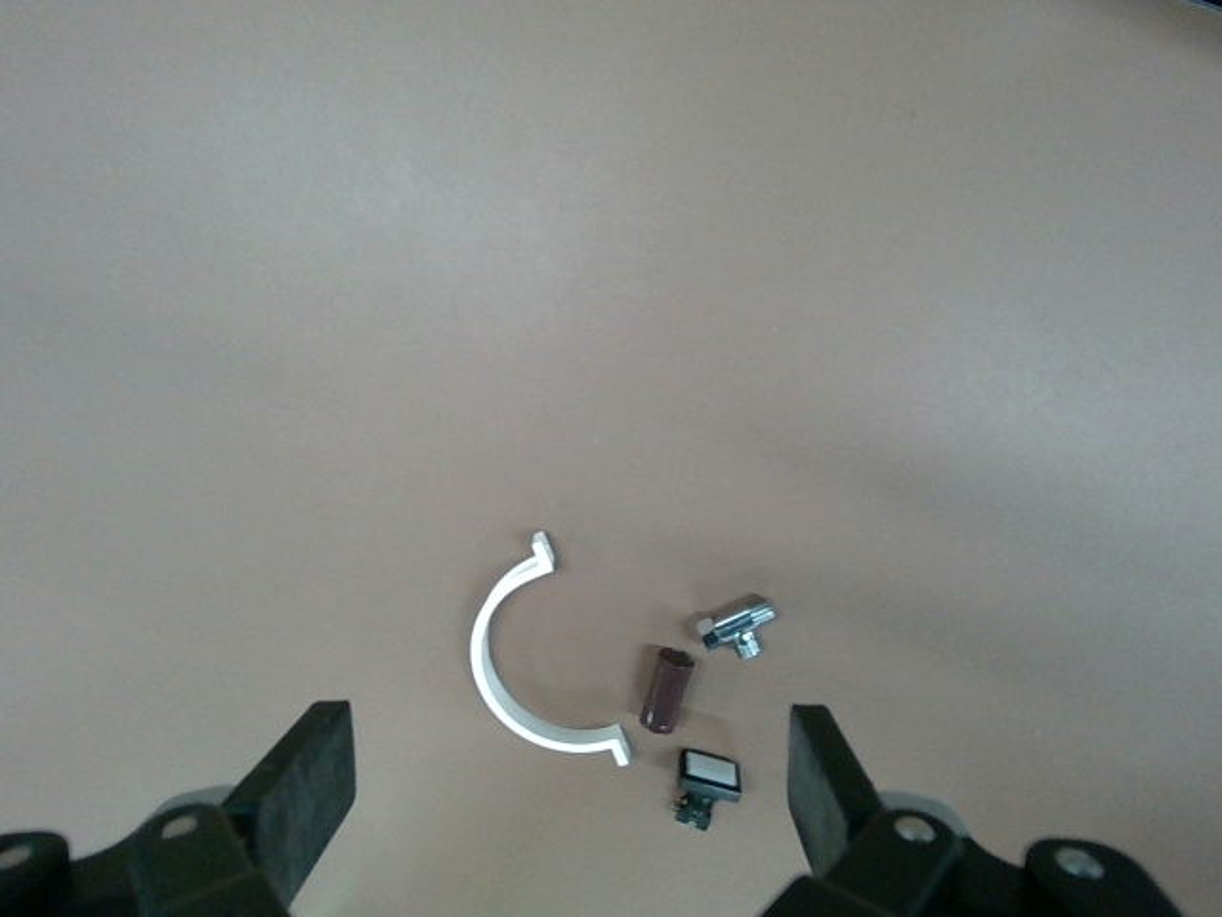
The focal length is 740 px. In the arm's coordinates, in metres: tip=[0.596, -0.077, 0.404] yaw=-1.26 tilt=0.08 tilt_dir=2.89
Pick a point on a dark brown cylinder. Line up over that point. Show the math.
Dark brown cylinder: at (673, 673)
Where the gripper would land: (626, 464)
Offset right in the image ≈ 0.033 m
Offset up in the image ≈ -0.160 m
Image right, in the arm's axes = (cos(yaw), sin(yaw)) = (cos(-1.26), sin(-1.26)) = (0.306, -0.952)
Image up, in the arm's axes = (-sin(yaw), cos(yaw)) = (0.952, 0.306)
Move = offset right × image right + offset up × image up = 0.033 × (0.306, -0.952) + (-0.160) × (0.952, 0.306) = (-0.142, -0.080) m
New position = tip + move = (0.596, -0.077) + (-0.142, -0.080) = (0.454, -0.157) m
Length of the move = √((-0.142)² + (-0.080)²) = 0.163 m
Lined up to begin with (within 0.02 m)? 0.163 ≥ 0.02, so no
